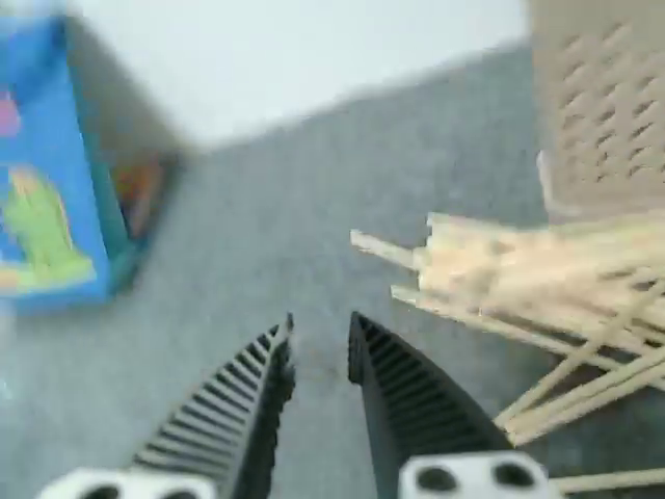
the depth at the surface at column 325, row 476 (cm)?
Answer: Maybe 26.9 centimeters.
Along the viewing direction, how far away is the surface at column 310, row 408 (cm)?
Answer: 29.8 centimeters from the camera.
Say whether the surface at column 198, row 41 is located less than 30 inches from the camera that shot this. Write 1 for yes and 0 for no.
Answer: 1
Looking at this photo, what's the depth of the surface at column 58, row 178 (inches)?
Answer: Depth: 16.3 inches.
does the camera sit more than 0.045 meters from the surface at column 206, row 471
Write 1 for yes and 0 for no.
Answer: 1
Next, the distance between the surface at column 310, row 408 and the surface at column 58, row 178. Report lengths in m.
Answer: Roughly 0.302 meters.
